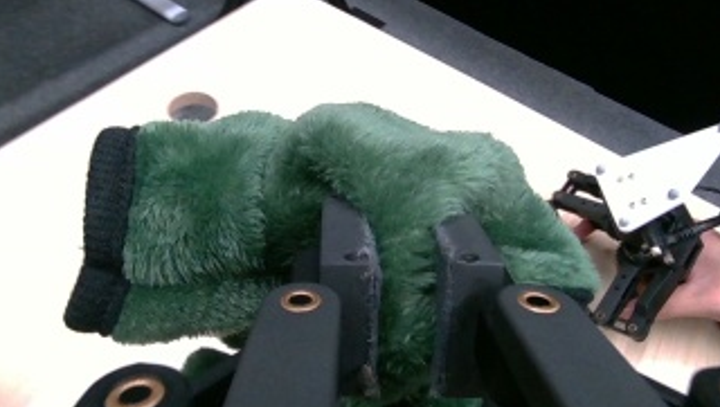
Say the depth of the spot at 320,306.
Answer: about 7.0 centimetres
Say the depth of the spot at 331,181.
Answer: about 10.0 centimetres
Say the depth of the spot at 520,147.
Answer: about 52.0 centimetres
Say the depth of the spot at 689,100.
Answer: about 132.9 centimetres
Say the depth of the spot at 147,30.
Answer: about 154.4 centimetres
Say the depth of the spot at 311,34.
Answer: about 57.5 centimetres
